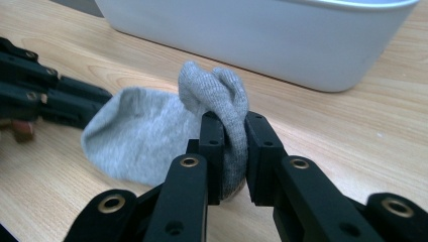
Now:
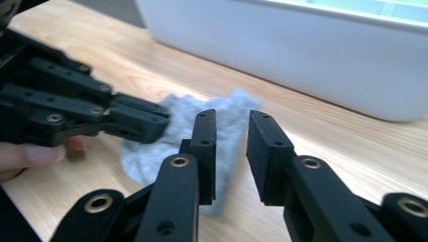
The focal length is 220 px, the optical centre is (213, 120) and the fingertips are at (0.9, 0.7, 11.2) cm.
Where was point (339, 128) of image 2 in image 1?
[285, 101]
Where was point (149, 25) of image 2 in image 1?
[105, 14]
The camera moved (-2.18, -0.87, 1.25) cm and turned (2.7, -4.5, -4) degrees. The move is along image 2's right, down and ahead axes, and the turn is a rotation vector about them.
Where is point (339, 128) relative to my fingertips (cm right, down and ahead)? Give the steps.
Match in image 1: (285, 101)
Lens distortion: small
With the camera's turn undone = (285, 101) rotated by (-2.7, 4.5, 4) degrees = (305, 117)
Parallax in x = 305 - 339 = -34 px
Pixels from centre = 305 - 213 = 92 px
Depth = (focal length * move right - pixels from centre * move ahead) / parallax = (220 * (-2.18) - 92 * 1.25) / (-34) = (-479.6 - 115) / (-34) = -594.6 / (-34) = 17.5 cm
Right of the camera = (x - centre x) * depth / focal length = (339 - 213) * 17.5 / 220 = 10.0 cm
Down from the camera = (y - centre y) * depth / focal length = (128 - 120) * 17.5 / 220 = 0.6 cm
From the fingertips = (right, down, depth) - fingertips = (10.0, 0.6, 17.5) - (0.9, 0.7, 11.2) = (9.1, -0.1, 6.3) cm
If I closed now, would that point be between the fingertips? no
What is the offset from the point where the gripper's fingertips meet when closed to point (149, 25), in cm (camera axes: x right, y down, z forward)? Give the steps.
Match in image 1: (105, 14)
Lens distortion: small
With the camera's turn undone = (105, 14) rotated by (-2.7, 4.5, 4) degrees = (134, 23)
Parallax in x = 134 - 149 = -15 px
Pixels from centre = 134 - 213 = -79 px
Depth = (focal length * move right - pixels from centre * move ahead) / parallax = (220 * (-2.18) - (-79) * 1.25) / (-15) = (-479.6 - (-98.75)) / (-15) = -380.85 / (-15) = 25.4 cm
Right of the camera = (x - centre x) * depth / focal length = (149 - 213) * 25.4 / 220 = -7.4 cm
Down from the camera = (y - centre y) * depth / focal length = (25 - 120) * 25.4 / 220 = -11.0 cm
From the fingertips = (right, down, depth) - fingertips = (-7.4, -11.0, 25.4) - (0.9, 0.7, 11.2) = (-8.3, -11.7, 14.2) cm
If I closed now, would that point be between the fingertips? no
